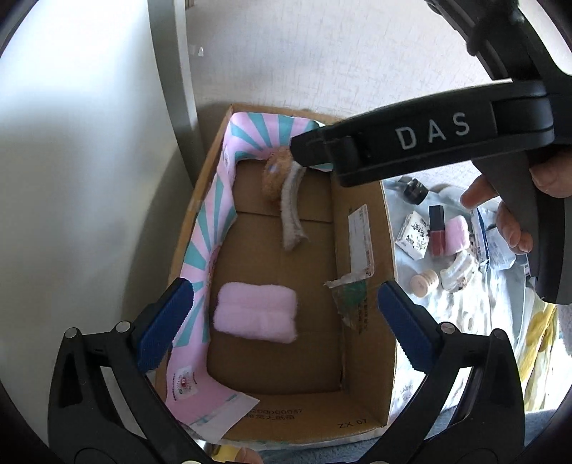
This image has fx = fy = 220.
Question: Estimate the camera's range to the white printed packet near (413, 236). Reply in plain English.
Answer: Around 284 millimetres.

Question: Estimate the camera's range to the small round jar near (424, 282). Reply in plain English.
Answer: That's 251 millimetres.

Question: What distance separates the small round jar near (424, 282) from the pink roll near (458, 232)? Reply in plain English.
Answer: My estimate is 106 millimetres.

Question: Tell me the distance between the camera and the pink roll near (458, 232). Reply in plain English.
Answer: The pink roll near (458, 232) sits about 266 millimetres away.

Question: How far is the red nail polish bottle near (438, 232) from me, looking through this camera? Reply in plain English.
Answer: 283 millimetres from the camera.

